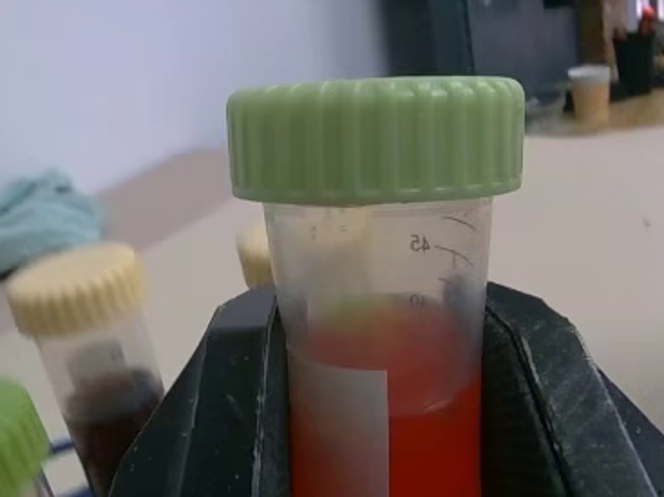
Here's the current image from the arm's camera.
From the viewpoint of this shot, is the spot at pixel column 380, row 382 under 60 millimetres away?
(A) Yes
(B) No
B
what depth is the spot at pixel column 342, row 217 at
(A) 36 millimetres
(B) 73 millimetres
(C) 146 millimetres
(D) 18 millimetres
B
Depth of the spot at pixel column 543, row 378 from the viewer?
(A) 33 millimetres
(B) 70 millimetres
B
Quick one: depth of the spot at pixel column 465, row 136?
(A) 70 millimetres
(B) 38 millimetres
A
Depth reading at the spot at pixel column 592, row 375?
(A) 151 millimetres
(B) 71 millimetres
B
Estimate how far the spot at pixel column 380, row 382 lies from the spot at pixel column 543, row 378 in the physical scene. (Unit: mm)
17 millimetres
